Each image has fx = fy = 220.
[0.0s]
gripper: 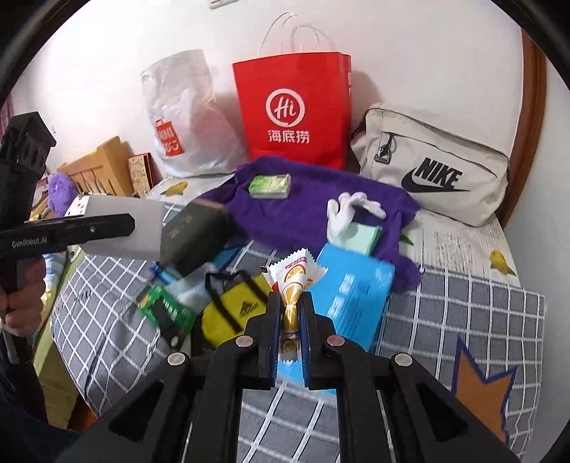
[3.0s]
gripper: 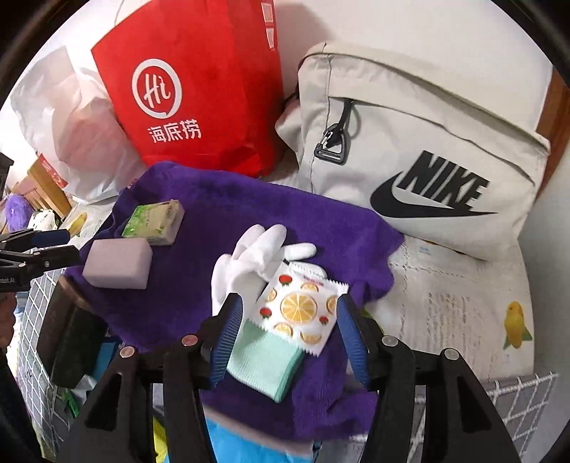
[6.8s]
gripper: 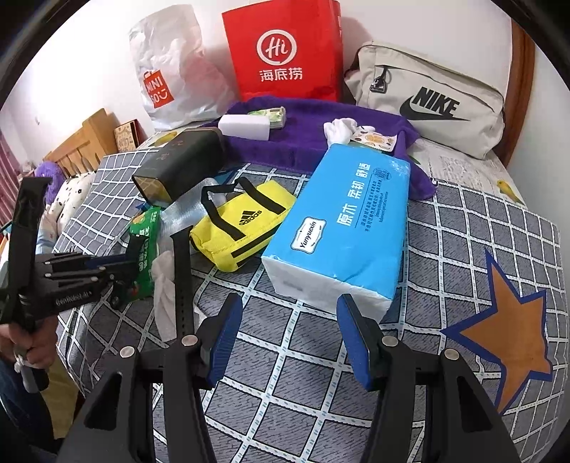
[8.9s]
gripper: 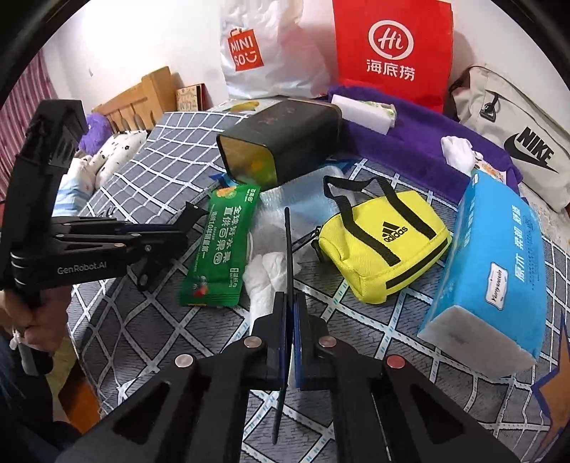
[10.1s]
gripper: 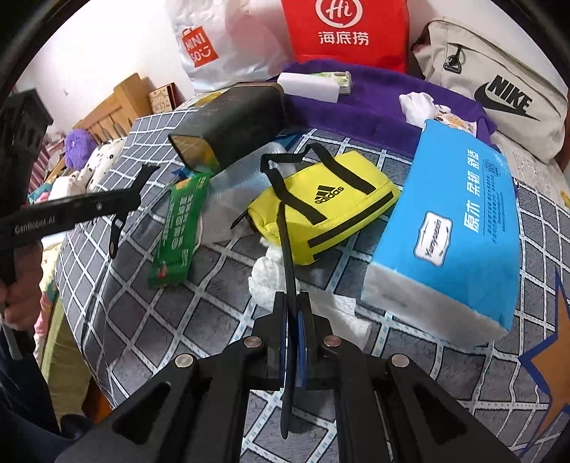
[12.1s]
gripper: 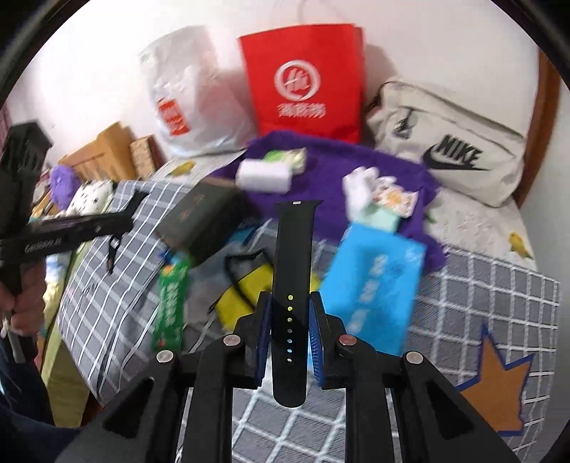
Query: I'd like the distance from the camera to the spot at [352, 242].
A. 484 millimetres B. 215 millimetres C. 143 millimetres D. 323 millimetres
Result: B
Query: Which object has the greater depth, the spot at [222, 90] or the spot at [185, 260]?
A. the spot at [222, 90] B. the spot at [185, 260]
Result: A
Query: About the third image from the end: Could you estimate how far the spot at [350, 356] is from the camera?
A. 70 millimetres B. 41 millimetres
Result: A
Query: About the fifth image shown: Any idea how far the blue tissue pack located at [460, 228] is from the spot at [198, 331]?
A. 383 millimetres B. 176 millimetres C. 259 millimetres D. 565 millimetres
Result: B
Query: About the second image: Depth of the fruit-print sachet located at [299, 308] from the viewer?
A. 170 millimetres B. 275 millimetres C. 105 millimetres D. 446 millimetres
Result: A
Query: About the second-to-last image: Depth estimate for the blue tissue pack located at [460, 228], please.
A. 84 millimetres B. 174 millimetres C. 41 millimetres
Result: A
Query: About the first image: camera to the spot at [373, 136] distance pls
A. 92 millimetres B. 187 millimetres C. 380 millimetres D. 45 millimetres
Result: C
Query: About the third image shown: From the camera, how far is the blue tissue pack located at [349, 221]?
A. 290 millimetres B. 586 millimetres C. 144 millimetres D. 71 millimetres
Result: C
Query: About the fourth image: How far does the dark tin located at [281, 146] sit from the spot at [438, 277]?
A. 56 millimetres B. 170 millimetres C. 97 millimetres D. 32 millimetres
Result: B
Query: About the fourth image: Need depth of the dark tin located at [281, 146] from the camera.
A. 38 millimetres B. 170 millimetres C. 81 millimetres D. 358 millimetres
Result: B
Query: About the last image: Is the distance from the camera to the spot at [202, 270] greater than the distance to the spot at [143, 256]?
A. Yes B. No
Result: B
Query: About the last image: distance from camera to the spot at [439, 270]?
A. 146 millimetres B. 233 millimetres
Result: B
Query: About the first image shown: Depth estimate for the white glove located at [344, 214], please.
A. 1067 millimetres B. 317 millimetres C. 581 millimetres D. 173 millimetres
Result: B
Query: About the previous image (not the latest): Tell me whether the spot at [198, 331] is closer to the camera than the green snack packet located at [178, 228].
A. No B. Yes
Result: B
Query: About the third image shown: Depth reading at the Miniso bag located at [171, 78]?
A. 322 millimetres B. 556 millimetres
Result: A
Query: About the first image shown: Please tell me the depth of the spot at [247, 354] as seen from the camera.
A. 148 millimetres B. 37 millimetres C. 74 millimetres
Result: C
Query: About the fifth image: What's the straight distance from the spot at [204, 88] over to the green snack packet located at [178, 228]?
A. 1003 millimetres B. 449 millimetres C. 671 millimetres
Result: B
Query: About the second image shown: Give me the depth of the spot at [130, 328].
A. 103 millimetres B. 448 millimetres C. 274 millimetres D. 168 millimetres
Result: D
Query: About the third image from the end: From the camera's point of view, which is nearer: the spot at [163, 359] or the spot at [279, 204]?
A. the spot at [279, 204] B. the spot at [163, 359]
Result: B
